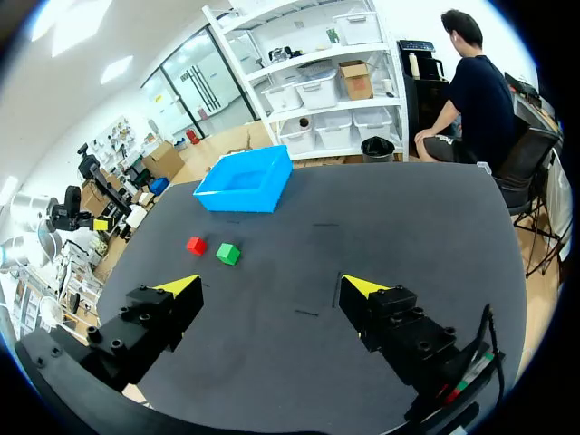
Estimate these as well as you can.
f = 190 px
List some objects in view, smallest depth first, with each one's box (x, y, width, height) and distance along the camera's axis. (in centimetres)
- green cube: [217, 243, 24, 23], 34.9 cm
- red cube: [187, 237, 21, 19], 40.3 cm
- blue plastic bin: [193, 146, 100, 66], 53.4 cm
- cardboard box: [339, 61, 34, 39], 92.9 cm
- clear plastic storage box: [294, 68, 45, 41], 107.7 cm
- black trash can: [361, 136, 34, 27], 124.7 cm
- clear plastic storage box: [353, 107, 39, 35], 126.2 cm
- clear plastic storage box: [262, 78, 41, 34], 130.0 cm
- clear plastic storage box: [314, 111, 39, 38], 133.7 cm
- clear plastic storage box: [279, 118, 36, 36], 153.2 cm
- blue plastic bin: [150, 178, 19, 18], 261.0 cm
- cardboard box: [142, 141, 43, 39], 274.7 cm

